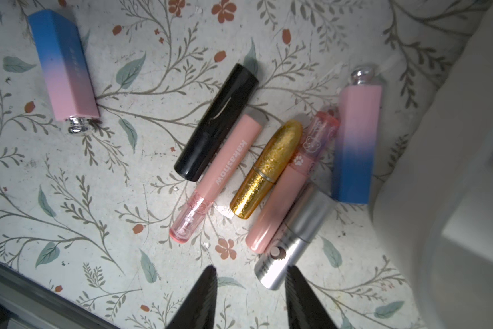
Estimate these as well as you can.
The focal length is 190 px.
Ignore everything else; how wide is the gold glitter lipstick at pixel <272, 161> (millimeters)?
19
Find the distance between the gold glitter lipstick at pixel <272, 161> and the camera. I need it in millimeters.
134
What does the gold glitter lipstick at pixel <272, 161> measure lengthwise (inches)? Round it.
3
